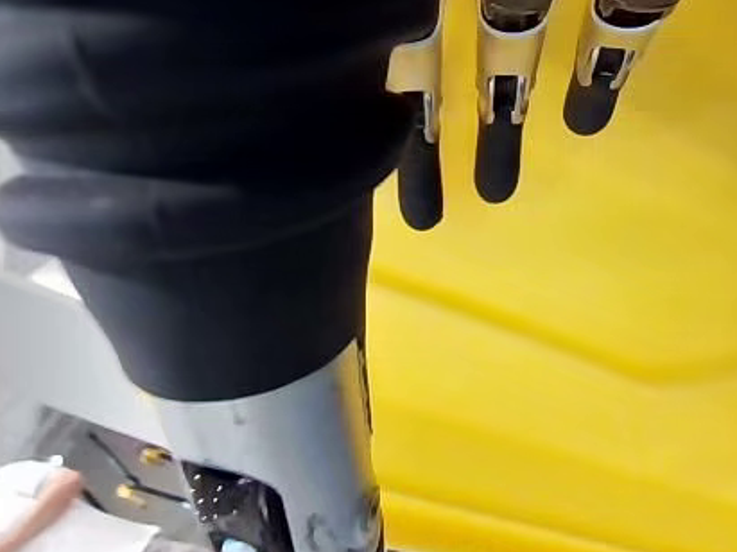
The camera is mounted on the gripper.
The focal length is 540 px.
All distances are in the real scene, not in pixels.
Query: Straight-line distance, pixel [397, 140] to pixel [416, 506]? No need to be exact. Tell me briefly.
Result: About 20 cm.
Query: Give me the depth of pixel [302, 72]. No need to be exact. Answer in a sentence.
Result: The camera is 5 cm from pixel [302, 72].
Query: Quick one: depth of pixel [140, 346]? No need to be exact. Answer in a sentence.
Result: I'd say 7 cm.
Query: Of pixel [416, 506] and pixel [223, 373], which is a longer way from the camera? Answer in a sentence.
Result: That would be pixel [416, 506].
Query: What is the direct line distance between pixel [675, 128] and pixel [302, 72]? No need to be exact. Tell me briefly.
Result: About 16 cm apart.
